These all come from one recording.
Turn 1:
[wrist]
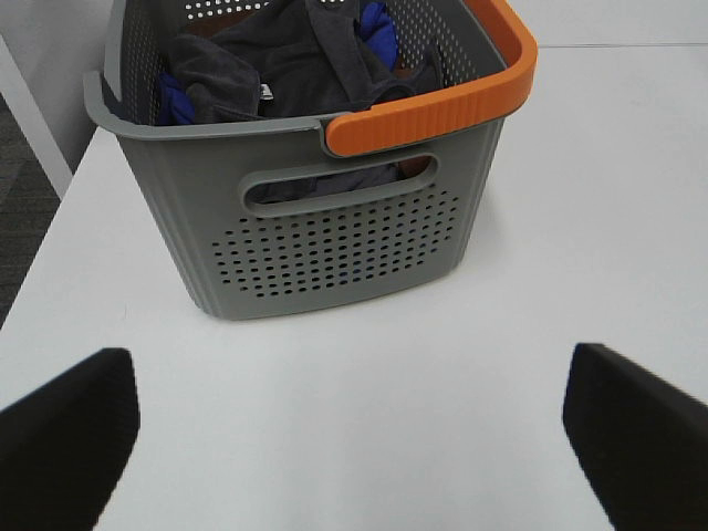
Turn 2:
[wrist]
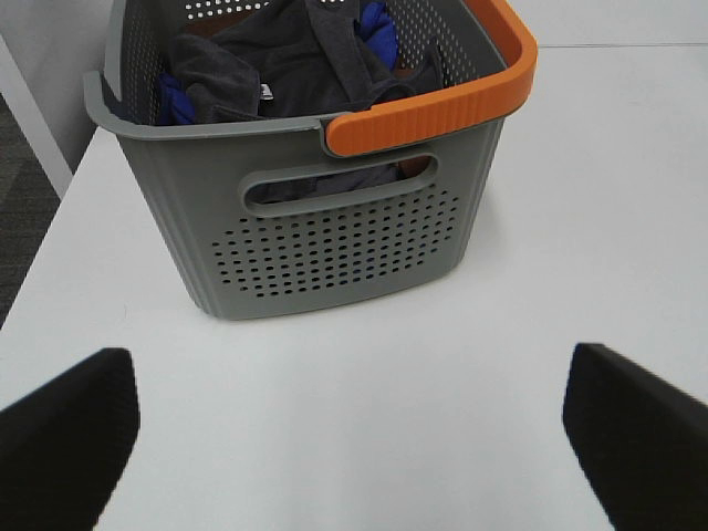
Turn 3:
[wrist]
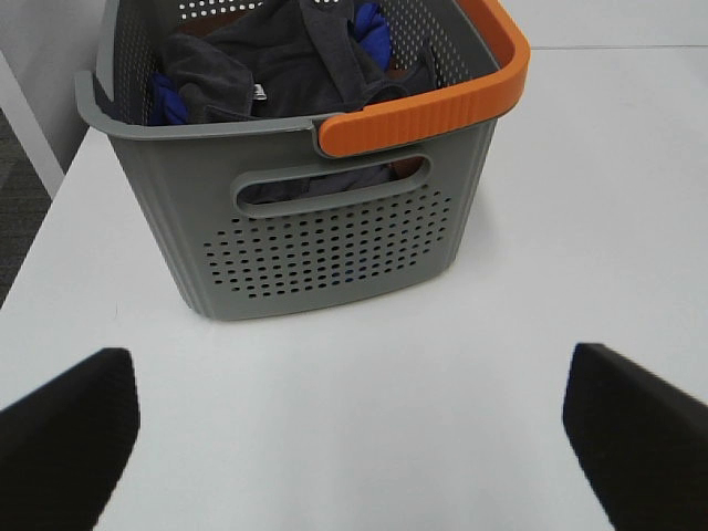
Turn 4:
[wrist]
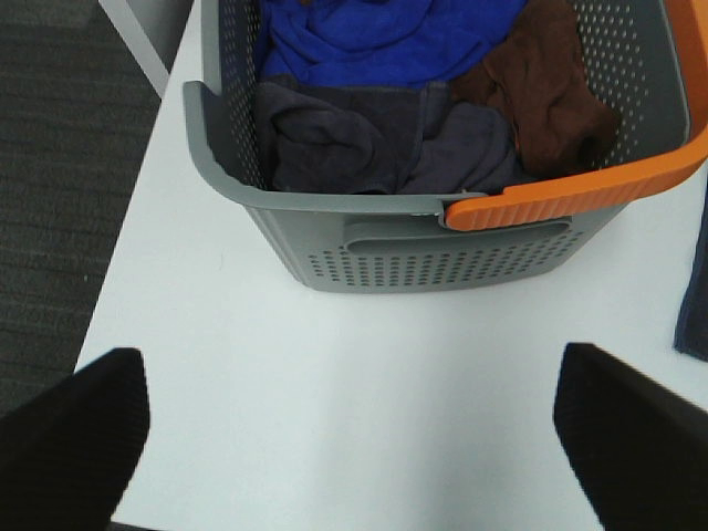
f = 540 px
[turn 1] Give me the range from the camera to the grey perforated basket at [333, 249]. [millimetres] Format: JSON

{"estimate_mm": 370}

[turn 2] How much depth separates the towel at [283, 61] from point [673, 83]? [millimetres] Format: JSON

{"estimate_mm": 86}

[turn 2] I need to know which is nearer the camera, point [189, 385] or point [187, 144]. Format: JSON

{"estimate": "point [187, 144]"}

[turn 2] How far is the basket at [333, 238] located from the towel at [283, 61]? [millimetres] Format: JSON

{"estimate_mm": 273}

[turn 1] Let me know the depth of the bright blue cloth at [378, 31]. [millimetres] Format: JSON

{"estimate_mm": 560}

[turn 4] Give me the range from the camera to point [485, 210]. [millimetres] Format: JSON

{"estimate_mm": 246}

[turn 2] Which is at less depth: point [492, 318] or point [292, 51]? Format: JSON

{"estimate": "point [492, 318]"}

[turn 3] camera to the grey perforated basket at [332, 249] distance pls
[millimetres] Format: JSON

{"estimate_mm": 371}

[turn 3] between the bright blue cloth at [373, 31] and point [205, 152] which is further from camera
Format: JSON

{"estimate": "bright blue cloth at [373, 31]"}

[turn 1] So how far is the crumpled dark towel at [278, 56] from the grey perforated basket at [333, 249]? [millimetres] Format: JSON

{"estimate_mm": 276}

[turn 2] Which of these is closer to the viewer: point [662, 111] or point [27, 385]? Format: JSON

{"estimate": "point [27, 385]"}

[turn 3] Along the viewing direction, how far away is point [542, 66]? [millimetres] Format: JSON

{"estimate_mm": 676}

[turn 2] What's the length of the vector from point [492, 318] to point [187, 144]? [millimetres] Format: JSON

{"estimate_mm": 266}

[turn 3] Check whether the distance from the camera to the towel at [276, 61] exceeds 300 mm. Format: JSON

{"estimate": true}

